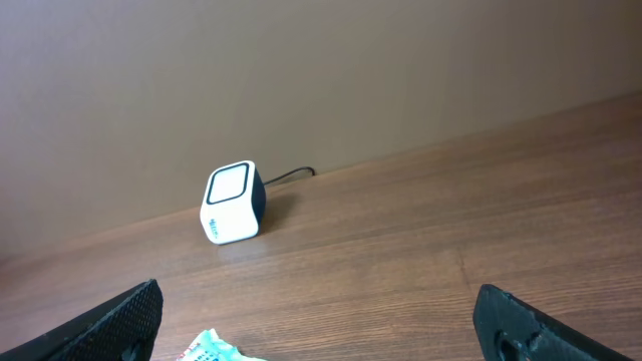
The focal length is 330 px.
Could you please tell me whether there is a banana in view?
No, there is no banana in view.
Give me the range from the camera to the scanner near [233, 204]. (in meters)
It's about 0.499 m away.
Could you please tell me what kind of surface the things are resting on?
A brown wood-grain surface.
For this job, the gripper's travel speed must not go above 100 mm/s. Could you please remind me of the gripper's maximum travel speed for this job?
The gripper's maximum travel speed is 100 mm/s.
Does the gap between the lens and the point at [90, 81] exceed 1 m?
No.
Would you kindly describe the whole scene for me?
A white, box-shaped device with a dark-framed square face stands on a brown wood-grain surface in front of a plain wall, with a dark cable running behind it. Part of a mint-green and white item shows at the bottom edge. Two dark gripper fingers reach in from the lower corners.
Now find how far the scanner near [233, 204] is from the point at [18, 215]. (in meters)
It's about 0.635 m.
